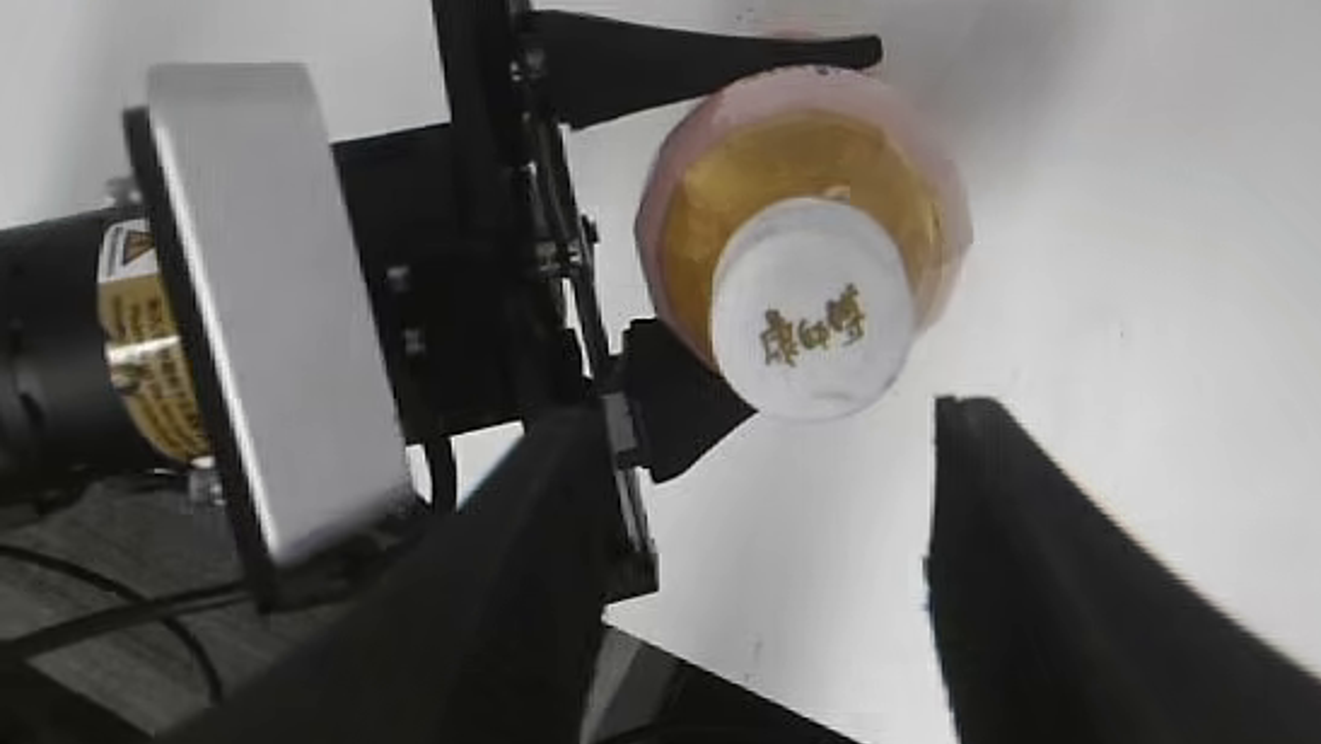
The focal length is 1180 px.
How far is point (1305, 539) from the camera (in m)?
0.37
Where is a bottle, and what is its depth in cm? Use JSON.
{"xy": [802, 228], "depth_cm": 17.7}
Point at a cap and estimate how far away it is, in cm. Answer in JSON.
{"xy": [812, 317], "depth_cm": 17.6}
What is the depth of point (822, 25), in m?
0.39
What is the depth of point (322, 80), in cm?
46.0
